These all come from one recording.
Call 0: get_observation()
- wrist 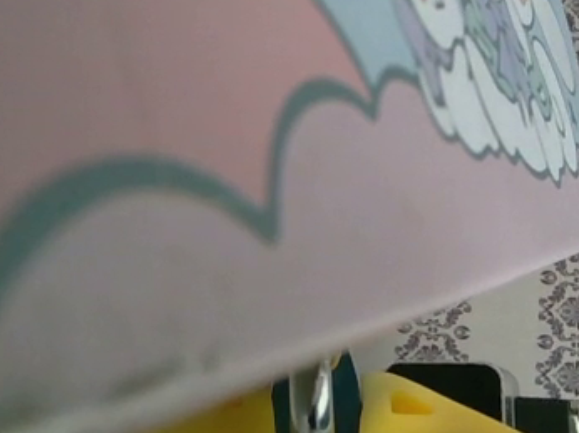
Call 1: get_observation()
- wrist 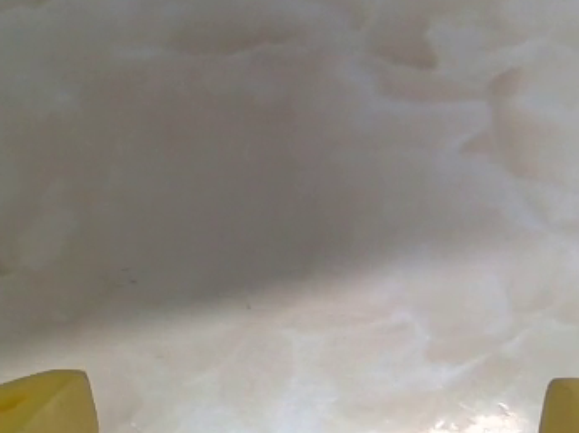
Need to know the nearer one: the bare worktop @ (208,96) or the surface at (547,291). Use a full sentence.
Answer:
From the camera's viewpoint, the closer of the bare worktop @ (208,96) and the surface at (547,291) is the bare worktop @ (208,96).
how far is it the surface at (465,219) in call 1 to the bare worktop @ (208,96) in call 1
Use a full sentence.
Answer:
The surface at (465,219) in call 1 and the bare worktop @ (208,96) in call 1 are 5.6 cm apart.
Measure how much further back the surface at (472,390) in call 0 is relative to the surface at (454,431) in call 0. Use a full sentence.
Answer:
The surface at (472,390) in call 0 is farther from the camera than the surface at (454,431) in call 0 by 14.3 cm.
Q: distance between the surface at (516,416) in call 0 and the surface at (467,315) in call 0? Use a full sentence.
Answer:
The segment joining the surface at (516,416) in call 0 and the surface at (467,315) in call 0 has a length of 43.9 cm.
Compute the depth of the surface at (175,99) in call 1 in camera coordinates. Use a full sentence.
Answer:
By my estimate, the surface at (175,99) in call 1 is 11.6 cm from the camera.
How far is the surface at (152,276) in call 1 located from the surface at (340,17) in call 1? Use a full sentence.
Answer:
Taking depth into account, the surface at (152,276) in call 1 and the surface at (340,17) in call 1 are 5.8 cm apart.
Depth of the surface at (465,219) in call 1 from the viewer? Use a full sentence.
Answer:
The surface at (465,219) in call 1 is at a depth of 13.1 cm.
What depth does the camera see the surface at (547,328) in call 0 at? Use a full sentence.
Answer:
The surface at (547,328) in call 0 sits 61.7 cm from the camera.
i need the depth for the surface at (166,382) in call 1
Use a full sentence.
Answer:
The range from the camera to the surface at (166,382) in call 1 is 12.4 cm.
